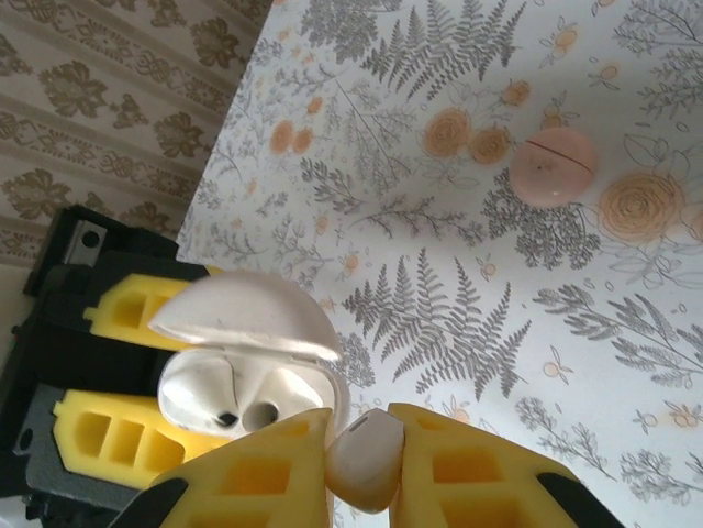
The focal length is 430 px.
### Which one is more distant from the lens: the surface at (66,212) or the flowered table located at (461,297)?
The flowered table located at (461,297) is the more distant one.

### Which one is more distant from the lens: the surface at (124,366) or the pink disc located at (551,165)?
The pink disc located at (551,165) is the more distant one.

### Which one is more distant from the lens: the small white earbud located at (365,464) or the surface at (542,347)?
The surface at (542,347) is the more distant one.

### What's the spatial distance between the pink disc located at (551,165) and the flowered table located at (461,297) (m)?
roughly 0.102 meters

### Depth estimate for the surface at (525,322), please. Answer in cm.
26.6 centimeters or so.

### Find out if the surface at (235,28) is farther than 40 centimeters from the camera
yes

